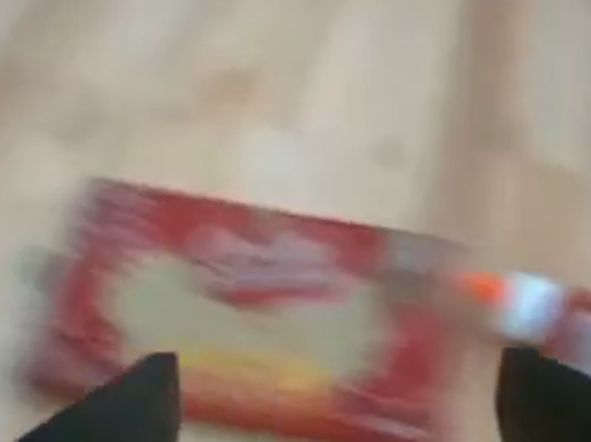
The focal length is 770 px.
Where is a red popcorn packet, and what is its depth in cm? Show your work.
Position in the image: (239, 287)
Edges: (55, 281), (448, 353)
Size in pixels = sqrt((448 - 55)^2 + (353 - 281)^2) = 400 px
Physical size ≈ 16.1 cm
Depth = focal length * physical size / size in pixels = 770 * 16.1 / 400 = 31.0 cm
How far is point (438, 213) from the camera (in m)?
0.38
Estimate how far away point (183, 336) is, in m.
0.30
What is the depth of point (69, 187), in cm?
36.1
